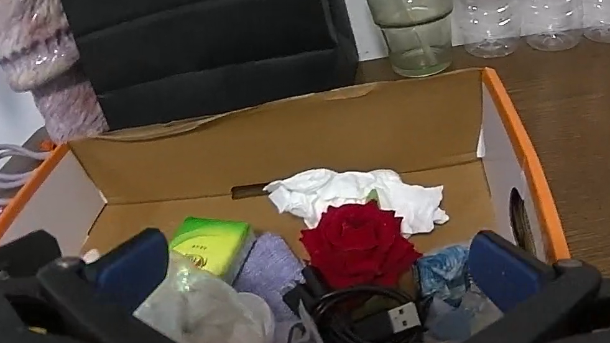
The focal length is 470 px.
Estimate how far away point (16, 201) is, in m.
0.283
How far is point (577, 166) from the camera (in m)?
0.279
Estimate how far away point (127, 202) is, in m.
0.371
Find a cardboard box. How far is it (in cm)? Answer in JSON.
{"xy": [454, 132], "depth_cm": 29.6}
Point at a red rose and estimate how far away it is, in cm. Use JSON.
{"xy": [357, 244], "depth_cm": 22.3}
